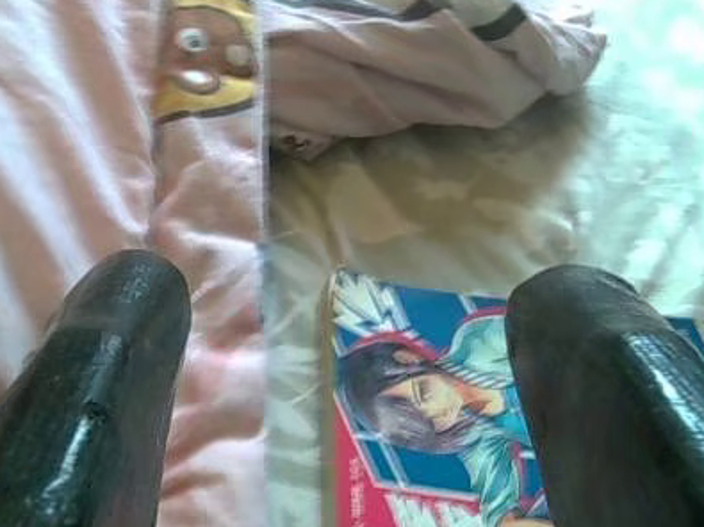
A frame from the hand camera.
Point (27, 184) lies at roughly 24.2 cm from the camera.
The depth of point (662, 56) is 62.1 cm.
Point (221, 362) is at a depth of 26.0 cm.
Measured from the camera, point (159, 137) is 29.6 cm away.
The depth of point (79, 422) is 6.1 cm.
Relative to the camera, point (82, 89) sits at a depth of 29.1 cm.
Point (487, 223) has a depth from the camera of 40.5 cm.
